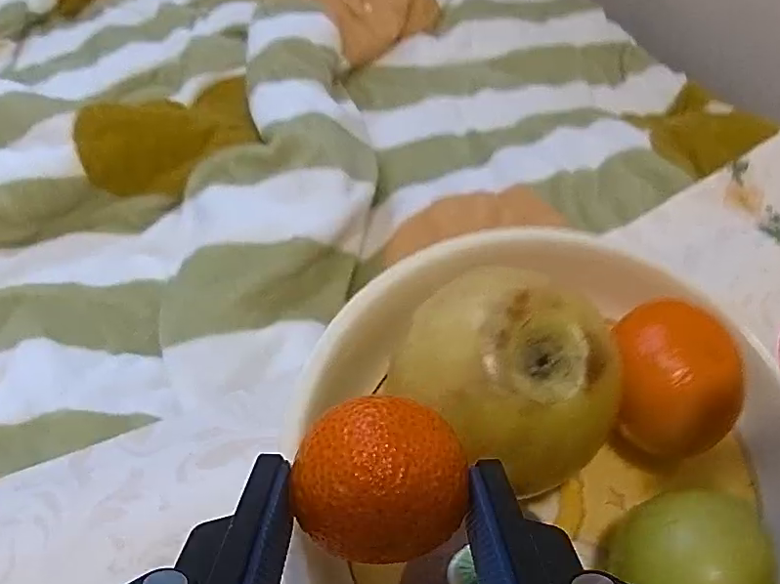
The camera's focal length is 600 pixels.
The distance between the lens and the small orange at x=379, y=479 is 10 centimeters.
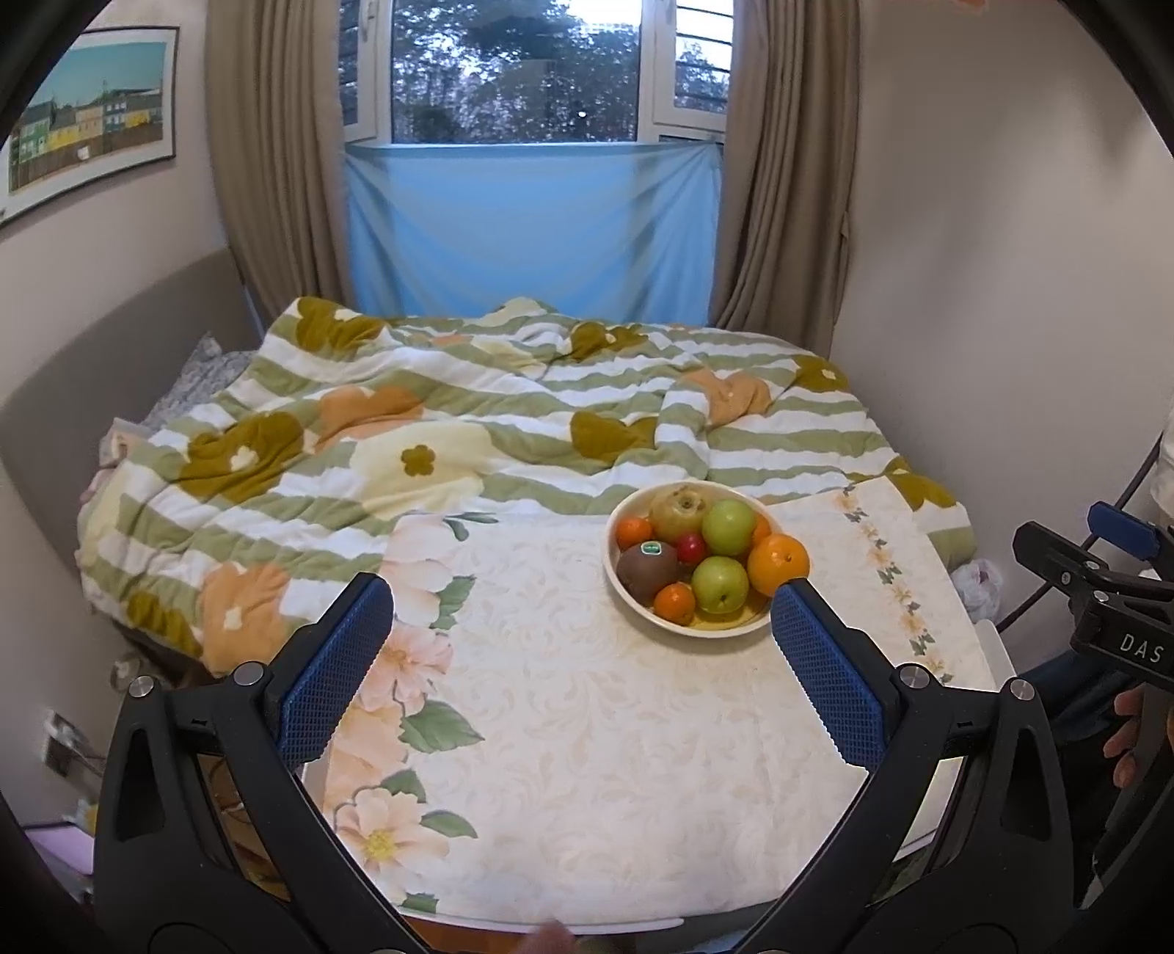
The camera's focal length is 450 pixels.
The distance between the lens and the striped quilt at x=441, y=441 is 84 centimeters.
